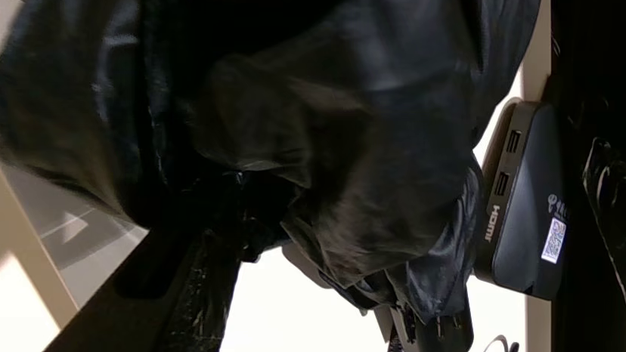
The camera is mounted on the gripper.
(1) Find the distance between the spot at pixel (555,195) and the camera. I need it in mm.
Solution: 290
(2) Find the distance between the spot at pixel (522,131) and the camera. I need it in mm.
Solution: 274
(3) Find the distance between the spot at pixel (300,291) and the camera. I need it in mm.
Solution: 210
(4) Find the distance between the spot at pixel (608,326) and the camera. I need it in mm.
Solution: 438
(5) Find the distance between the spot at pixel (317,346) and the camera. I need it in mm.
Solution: 224
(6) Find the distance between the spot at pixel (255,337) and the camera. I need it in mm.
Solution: 201
